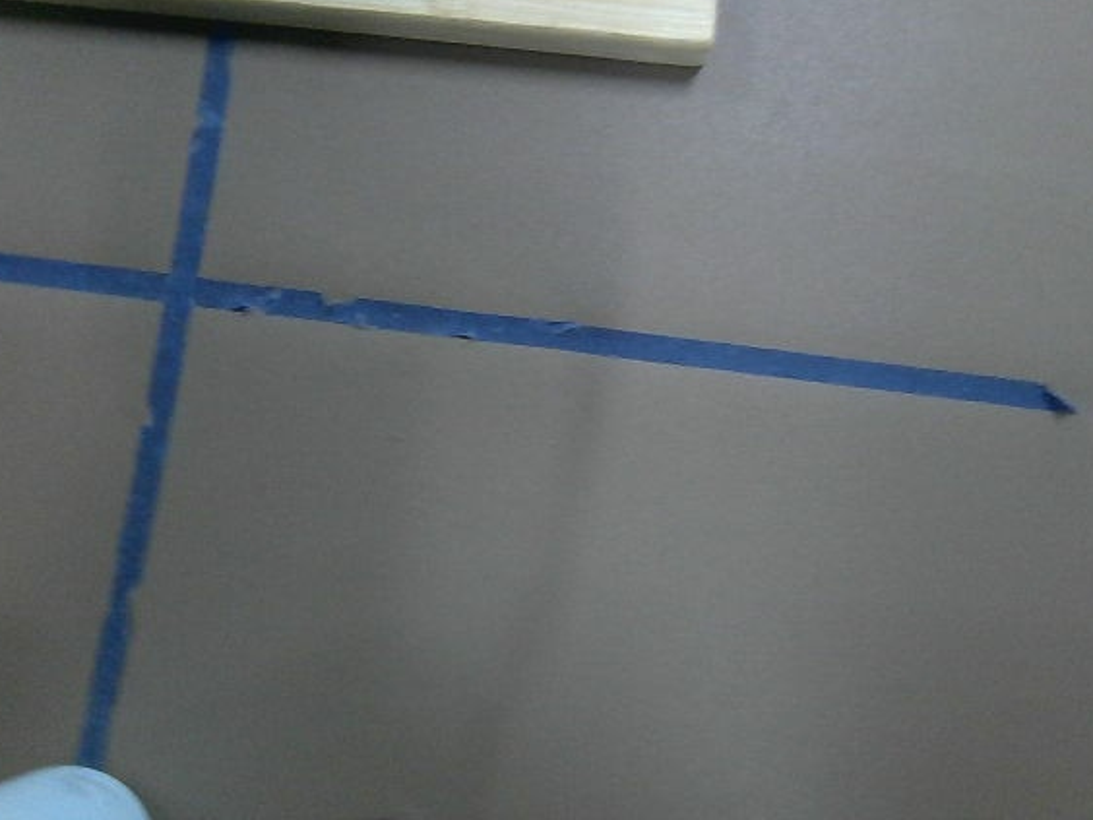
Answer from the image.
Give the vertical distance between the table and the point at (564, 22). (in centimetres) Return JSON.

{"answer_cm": 1.6}

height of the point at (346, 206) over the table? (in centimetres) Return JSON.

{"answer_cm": 0.0}

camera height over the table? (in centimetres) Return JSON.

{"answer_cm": 31.7}

